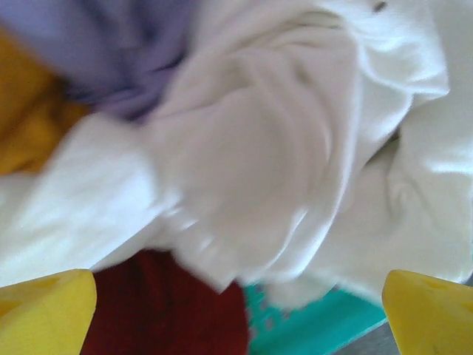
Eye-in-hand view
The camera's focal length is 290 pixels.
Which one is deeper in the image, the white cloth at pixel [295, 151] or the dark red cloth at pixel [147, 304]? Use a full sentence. Comparing how far the dark red cloth at pixel [147, 304] and the white cloth at pixel [295, 151] are from the camera, the farther is the dark red cloth.
